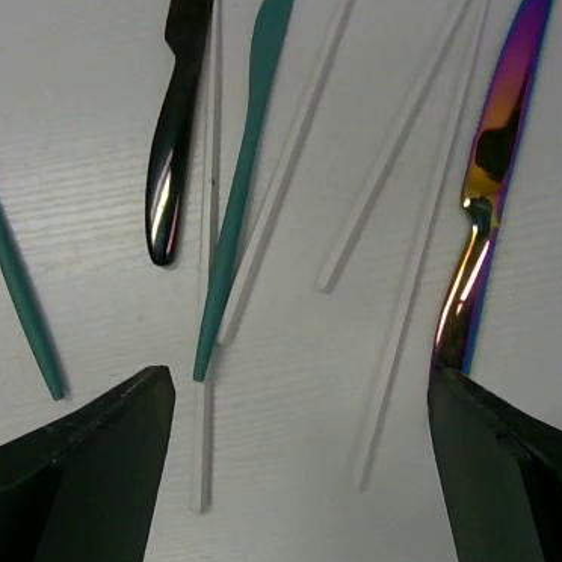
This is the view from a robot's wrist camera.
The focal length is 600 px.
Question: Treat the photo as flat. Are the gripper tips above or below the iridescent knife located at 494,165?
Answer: below

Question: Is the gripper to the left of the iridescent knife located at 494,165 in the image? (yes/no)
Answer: yes

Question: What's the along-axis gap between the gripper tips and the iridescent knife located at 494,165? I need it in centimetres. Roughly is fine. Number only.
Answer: 13

